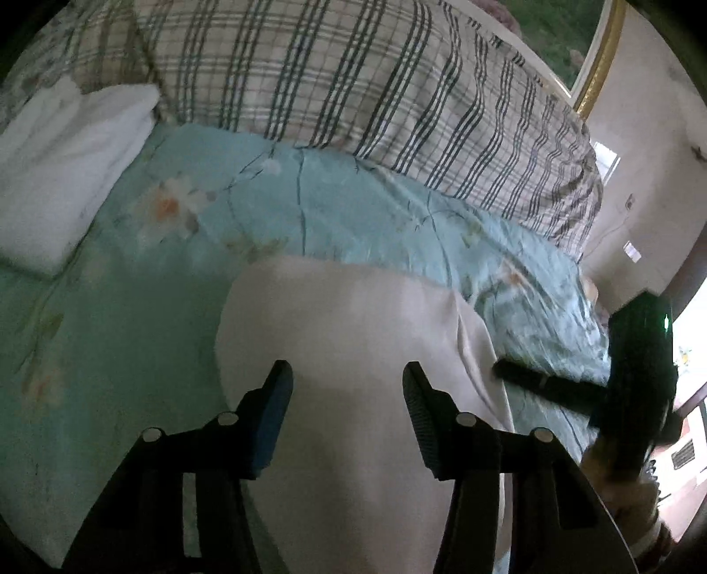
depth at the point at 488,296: 17 in
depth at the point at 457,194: 20 in
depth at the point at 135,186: 10 in
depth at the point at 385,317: 8 in
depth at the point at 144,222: 9 in
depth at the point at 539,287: 19 in
